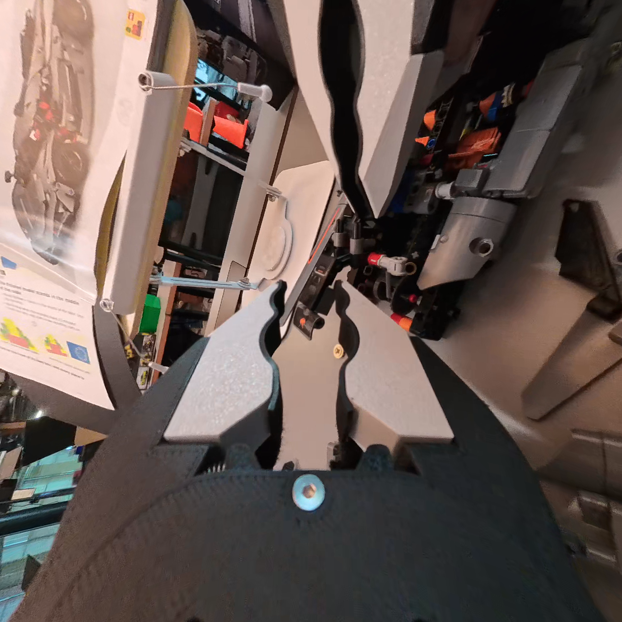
the spot at pixel 278,287 vs the car at pixel 50,134 farther:
The car at pixel 50,134.
viewer distance to the spot at pixel 256,221:
18.1 in.
closest to lens, the spot at pixel 189,221 or the spot at pixel 502,138:
The spot at pixel 502,138.
far object the spot at pixel 102,577 vs the spot at pixel 162,429:
The spot at pixel 162,429.
